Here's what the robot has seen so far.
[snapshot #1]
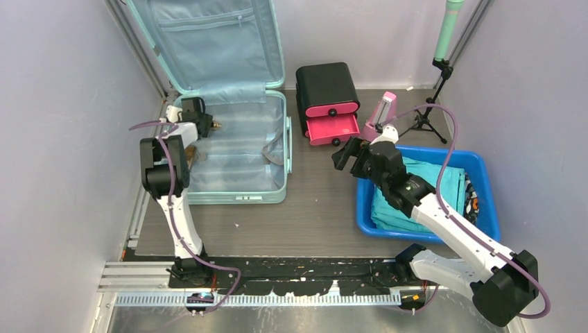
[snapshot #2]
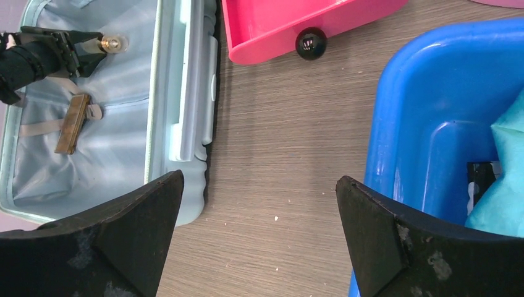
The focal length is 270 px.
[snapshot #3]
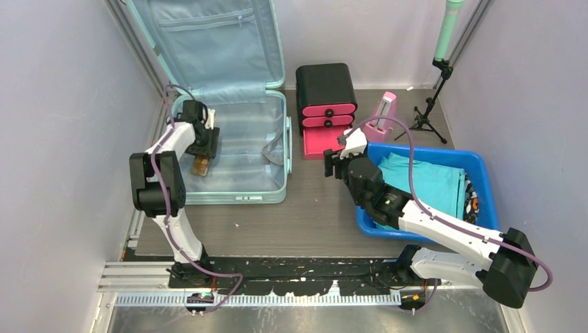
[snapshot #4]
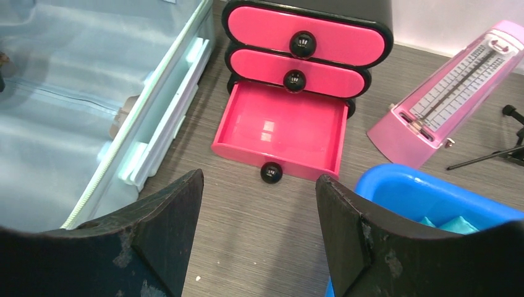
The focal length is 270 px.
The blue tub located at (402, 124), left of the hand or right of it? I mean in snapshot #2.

Going by the photo, right.

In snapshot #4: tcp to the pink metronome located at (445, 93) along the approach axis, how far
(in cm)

Close to 17.2 cm.

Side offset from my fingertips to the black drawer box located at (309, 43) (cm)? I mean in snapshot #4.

5.3 cm to the right, approximately.

